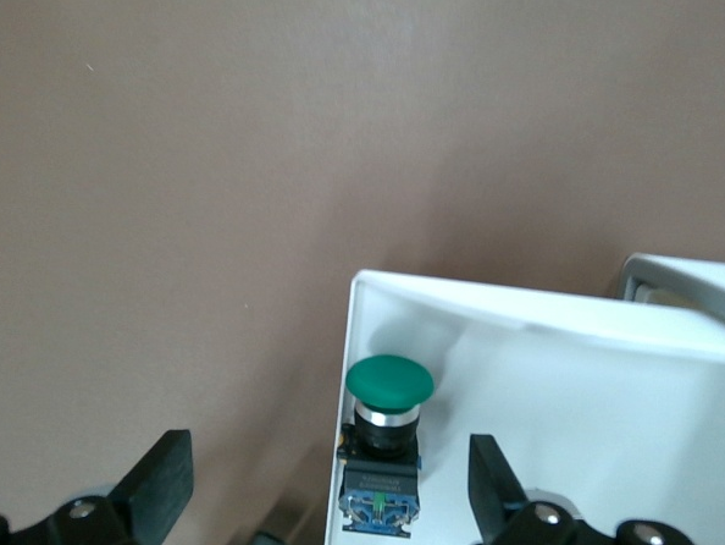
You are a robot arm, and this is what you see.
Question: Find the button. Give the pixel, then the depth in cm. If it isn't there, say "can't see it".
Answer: 383,447, 20.8 cm

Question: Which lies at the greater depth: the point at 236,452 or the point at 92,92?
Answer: the point at 236,452

